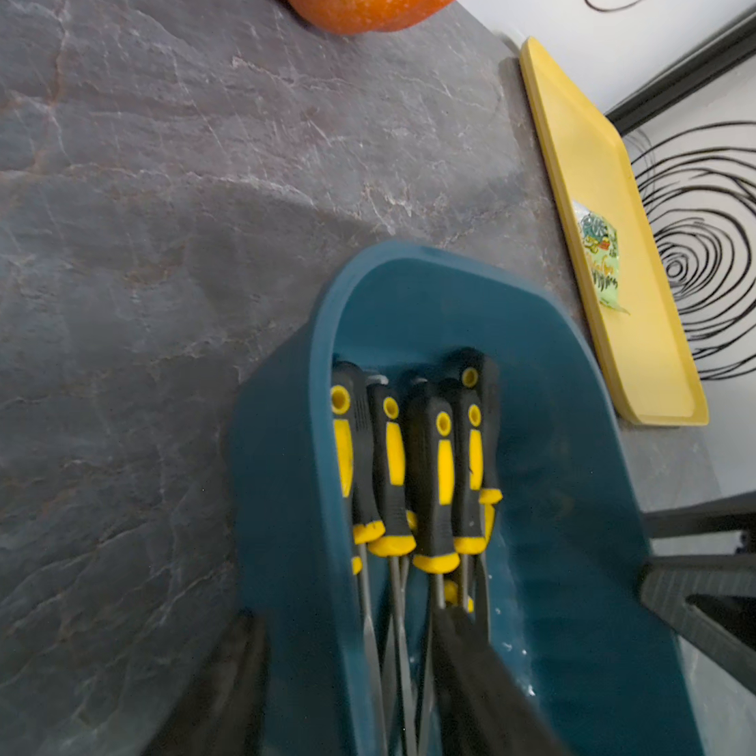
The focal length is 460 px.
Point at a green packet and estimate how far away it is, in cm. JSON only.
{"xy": [596, 230], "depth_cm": 44.3}
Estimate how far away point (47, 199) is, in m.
0.13
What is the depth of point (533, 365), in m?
0.21
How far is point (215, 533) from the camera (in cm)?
13.9
